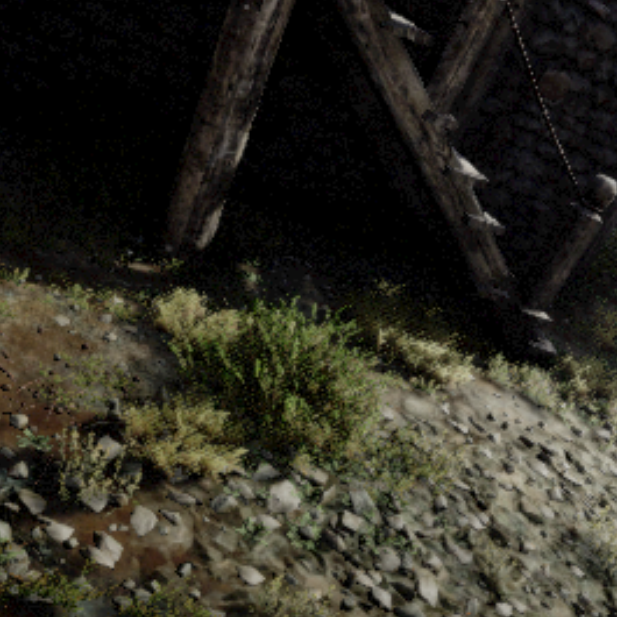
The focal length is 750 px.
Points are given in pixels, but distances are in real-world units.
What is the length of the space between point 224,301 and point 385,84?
6.82 feet

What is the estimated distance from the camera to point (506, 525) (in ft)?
16.4

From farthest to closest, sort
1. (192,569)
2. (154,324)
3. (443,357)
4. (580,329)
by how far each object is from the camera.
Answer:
(580,329)
(443,357)
(154,324)
(192,569)

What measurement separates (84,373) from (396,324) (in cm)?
291

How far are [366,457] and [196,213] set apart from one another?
2491 mm

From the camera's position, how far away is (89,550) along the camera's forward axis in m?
3.34

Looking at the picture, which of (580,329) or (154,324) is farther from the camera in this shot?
(580,329)

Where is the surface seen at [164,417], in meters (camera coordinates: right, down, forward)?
(-0.88, 0.69, 4.52)

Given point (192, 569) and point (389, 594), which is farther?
point (389, 594)

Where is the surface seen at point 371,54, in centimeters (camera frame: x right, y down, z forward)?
(48, -182, 606)

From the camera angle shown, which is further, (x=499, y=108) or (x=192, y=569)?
(x=499, y=108)

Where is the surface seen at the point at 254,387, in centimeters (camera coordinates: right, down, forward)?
(-36, 56, 496)

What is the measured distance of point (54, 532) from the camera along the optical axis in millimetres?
3394

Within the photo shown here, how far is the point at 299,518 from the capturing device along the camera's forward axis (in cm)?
413

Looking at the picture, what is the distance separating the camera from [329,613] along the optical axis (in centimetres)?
353

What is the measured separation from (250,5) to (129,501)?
365 centimetres

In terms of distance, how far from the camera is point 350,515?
4324 mm

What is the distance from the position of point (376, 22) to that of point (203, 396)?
3140 mm

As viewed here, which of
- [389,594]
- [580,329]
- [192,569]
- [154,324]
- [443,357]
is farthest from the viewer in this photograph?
[580,329]

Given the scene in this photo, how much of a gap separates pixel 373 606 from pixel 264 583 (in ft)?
2.01

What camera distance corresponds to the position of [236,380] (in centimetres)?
476

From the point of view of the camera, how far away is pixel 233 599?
136 inches

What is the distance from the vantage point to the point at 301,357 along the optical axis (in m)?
4.93
